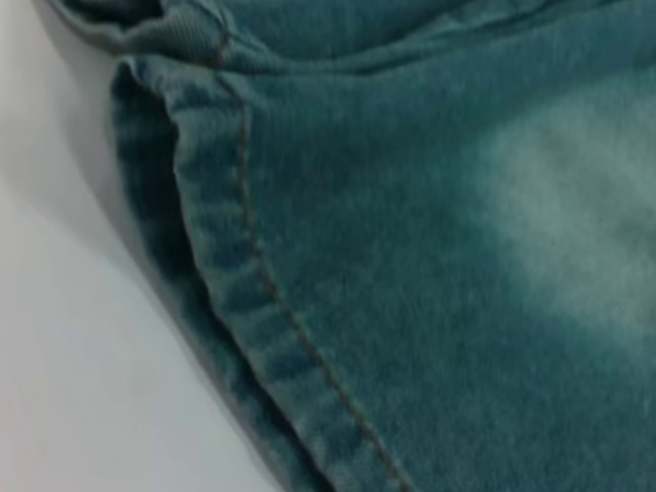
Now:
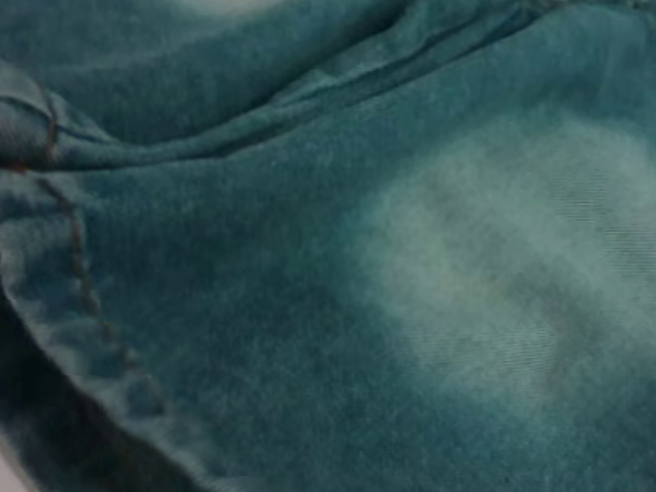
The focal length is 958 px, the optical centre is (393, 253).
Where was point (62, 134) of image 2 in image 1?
[231, 40]
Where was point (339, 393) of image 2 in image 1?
[458, 299]
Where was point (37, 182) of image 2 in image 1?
[214, 77]
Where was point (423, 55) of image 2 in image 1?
[541, 13]
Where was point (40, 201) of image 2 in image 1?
[217, 94]
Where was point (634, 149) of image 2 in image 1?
out of view
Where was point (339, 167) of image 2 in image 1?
[464, 100]
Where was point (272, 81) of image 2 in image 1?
[403, 22]
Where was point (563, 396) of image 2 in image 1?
out of view
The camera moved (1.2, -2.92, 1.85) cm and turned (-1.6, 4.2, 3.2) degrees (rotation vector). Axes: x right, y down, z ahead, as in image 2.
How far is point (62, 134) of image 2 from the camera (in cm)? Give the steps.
In image 1: (231, 40)
Lens distortion: small
Without the rotation = (231, 40) rotated by (1.6, -4.2, -3.2) degrees = (144, 20)
Shift in y = 20 - 134 = -114 px
Pixels from centre = 20 - 253 = -233 px
Depth = (focal length * move down - pixels from centre * move ahead) / shift = (958 * (-2.92) - (-233) * 1.85) / (-114) = (-2797.36 - (-431.05)) / (-114) = -2366.31 / (-114) = 20.8 cm
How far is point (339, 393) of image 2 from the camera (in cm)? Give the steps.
In image 1: (458, 299)
Lens distortion: small
Without the rotation = (458, 299) rotated by (1.6, -4.2, -3.2) degrees = (389, 270)
Shift in y = 270 - 393 = -123 px
Pixels from centre = 270 - 253 = 17 px
Depth = (focal length * move down - pixels from centre * move ahead) / shift = (958 * (-2.92) - 17 * 1.85) / (-123) = (-2797.36 - 31.45) / (-123) = -2828.81 / (-123) = 23.0 cm
